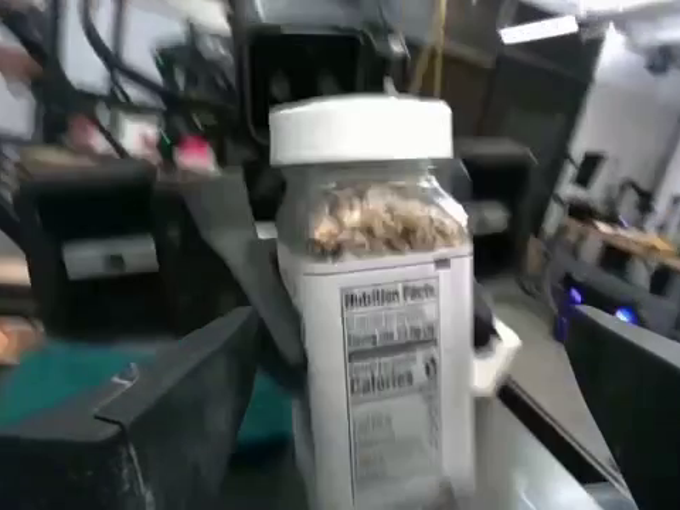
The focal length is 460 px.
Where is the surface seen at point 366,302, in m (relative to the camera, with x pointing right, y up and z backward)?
(0.006, -0.011, -0.103)

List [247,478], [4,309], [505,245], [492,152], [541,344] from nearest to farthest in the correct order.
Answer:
[492,152], [505,245], [247,478], [4,309], [541,344]

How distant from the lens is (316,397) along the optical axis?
10.5 cm

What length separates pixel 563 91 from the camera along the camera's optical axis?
374.0cm

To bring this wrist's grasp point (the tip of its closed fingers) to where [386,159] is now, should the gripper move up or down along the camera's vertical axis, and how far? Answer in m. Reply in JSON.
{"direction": "up", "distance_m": 0.039}

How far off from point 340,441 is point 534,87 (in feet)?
14.239

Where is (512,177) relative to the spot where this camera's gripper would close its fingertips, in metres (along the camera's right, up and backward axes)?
(0.052, 0.050, -0.079)

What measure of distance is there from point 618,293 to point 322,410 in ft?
11.226

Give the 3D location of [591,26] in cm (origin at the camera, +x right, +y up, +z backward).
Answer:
(191.7, 174.7, -333.3)

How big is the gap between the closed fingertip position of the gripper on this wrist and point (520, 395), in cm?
54.8

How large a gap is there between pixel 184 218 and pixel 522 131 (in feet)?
13.901

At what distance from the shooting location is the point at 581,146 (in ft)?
12.243

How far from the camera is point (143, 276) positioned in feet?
0.550

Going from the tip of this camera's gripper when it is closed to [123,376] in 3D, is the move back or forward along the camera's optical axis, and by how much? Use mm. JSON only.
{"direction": "back", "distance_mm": 33}

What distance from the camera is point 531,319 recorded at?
145.77 inches

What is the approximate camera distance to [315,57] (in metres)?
0.166

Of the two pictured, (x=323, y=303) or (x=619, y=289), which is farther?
(x=619, y=289)

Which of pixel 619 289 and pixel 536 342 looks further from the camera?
pixel 536 342

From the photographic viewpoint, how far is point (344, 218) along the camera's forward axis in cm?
10.1

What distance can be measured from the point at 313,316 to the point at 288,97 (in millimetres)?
99

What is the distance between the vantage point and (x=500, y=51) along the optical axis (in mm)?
3754

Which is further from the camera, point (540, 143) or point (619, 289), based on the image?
point (540, 143)

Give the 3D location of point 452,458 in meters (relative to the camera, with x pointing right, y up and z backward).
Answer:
(0.028, -0.050, -0.112)

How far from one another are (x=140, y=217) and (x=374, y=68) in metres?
0.098

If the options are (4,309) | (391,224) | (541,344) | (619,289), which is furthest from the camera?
(541,344)

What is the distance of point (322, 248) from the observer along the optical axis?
0.102 meters
